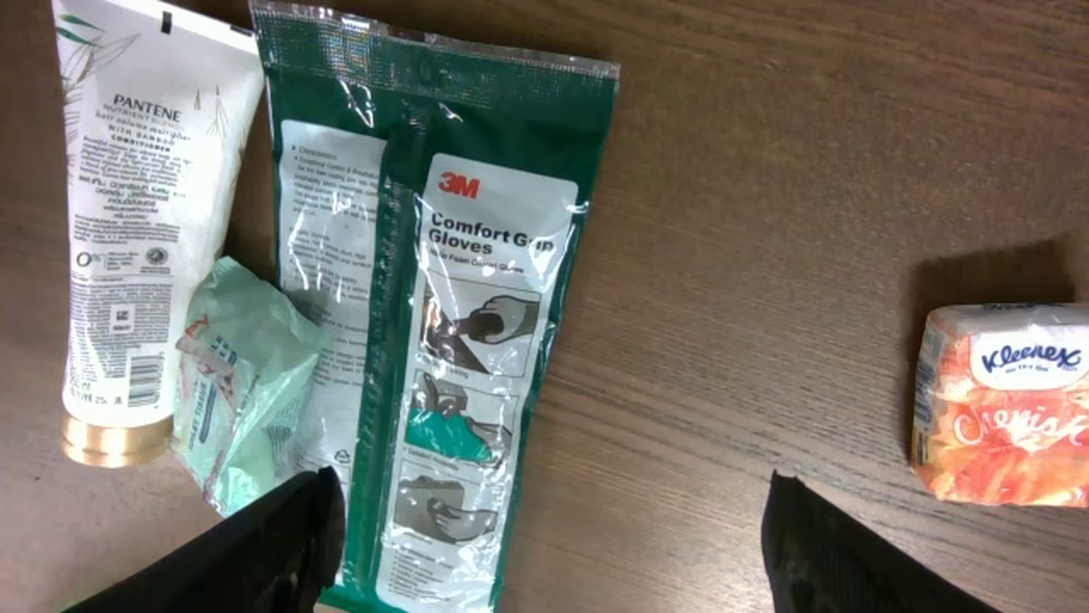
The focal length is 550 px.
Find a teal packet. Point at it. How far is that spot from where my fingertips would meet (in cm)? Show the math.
Where the fingertips would meet: pixel (538, 507), depth: about 9.5 cm
Teal packet: pixel (250, 343), depth: about 23.9 cm
Ahead = object depth - fingertip depth = 23.9 - 9.5 = 14.4 cm
Right of the fingertips: about -12.5 cm
Down from the fingertips: about -1.8 cm
Total distance = sqrt(ahead^2 + right^2 + down^2) = sqrt(14.4^2 + (-12.5)^2 + (-1.8)^2) = 19.2 cm
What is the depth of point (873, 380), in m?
0.229
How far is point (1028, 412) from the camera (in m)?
0.199
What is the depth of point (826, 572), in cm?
7.2
